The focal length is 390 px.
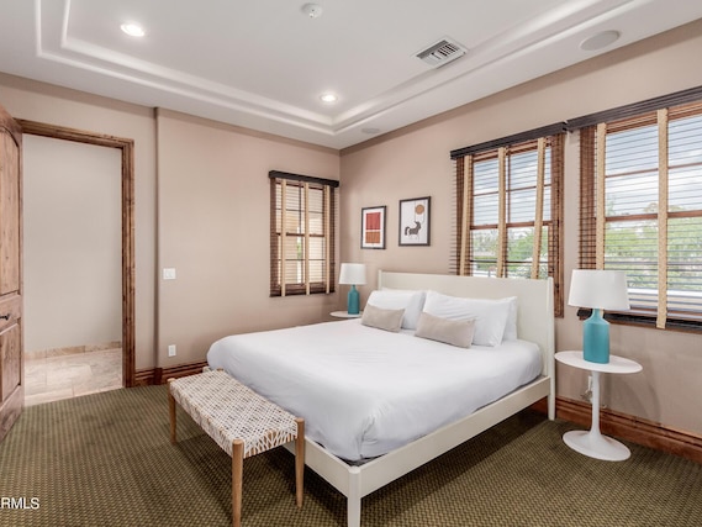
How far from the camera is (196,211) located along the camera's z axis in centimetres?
405

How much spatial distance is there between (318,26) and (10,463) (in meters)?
3.45

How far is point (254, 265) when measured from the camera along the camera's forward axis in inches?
178

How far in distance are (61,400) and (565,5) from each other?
16.3 feet

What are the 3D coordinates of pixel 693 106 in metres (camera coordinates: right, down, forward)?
(2.18, -0.99, 2.49)

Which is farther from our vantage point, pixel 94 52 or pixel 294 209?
pixel 294 209

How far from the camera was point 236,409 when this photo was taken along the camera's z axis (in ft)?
7.15

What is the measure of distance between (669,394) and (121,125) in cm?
490

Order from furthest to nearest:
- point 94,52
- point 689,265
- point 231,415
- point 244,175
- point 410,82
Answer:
1. point 244,175
2. point 410,82
3. point 94,52
4. point 689,265
5. point 231,415

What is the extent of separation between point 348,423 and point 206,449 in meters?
1.28

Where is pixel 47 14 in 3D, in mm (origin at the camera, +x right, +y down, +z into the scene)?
(-1930, -1584, 2459)

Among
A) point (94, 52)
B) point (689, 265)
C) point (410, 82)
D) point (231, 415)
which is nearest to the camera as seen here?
point (231, 415)

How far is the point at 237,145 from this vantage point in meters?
4.34

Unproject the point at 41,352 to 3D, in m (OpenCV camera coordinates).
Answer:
(-3.90, 1.12, 4.87)

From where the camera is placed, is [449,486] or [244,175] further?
[244,175]

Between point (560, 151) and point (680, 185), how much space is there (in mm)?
829

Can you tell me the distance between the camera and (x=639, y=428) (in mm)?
2706

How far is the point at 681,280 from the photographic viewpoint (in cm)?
255

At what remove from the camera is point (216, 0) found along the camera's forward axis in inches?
95.1

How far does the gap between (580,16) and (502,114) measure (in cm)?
105

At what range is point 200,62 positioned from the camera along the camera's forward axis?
126 inches

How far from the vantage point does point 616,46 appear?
2752 millimetres
